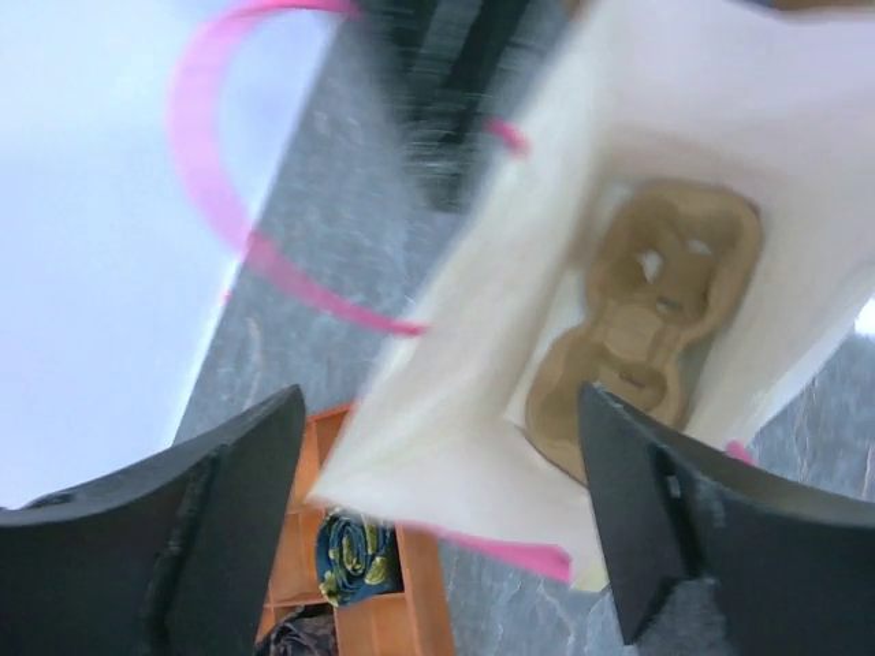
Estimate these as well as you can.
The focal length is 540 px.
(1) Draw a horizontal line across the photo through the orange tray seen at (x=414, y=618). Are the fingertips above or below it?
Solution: above
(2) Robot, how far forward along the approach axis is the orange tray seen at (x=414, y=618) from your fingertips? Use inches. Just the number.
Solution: 0.6
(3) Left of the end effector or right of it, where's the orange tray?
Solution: left
